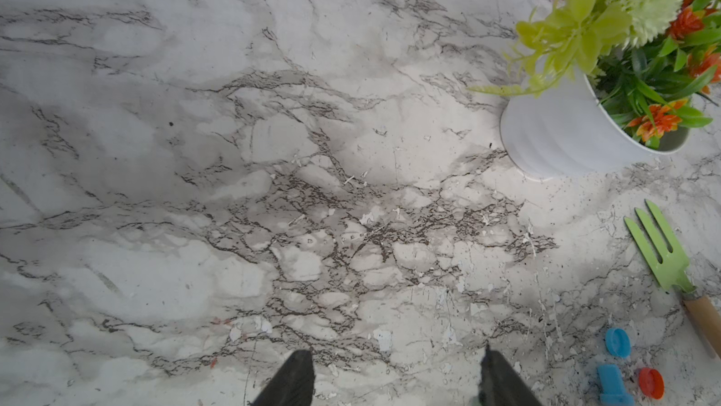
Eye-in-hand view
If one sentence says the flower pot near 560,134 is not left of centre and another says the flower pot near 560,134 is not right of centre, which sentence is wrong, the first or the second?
The second.
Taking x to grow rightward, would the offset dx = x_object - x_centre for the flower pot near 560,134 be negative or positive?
Positive.
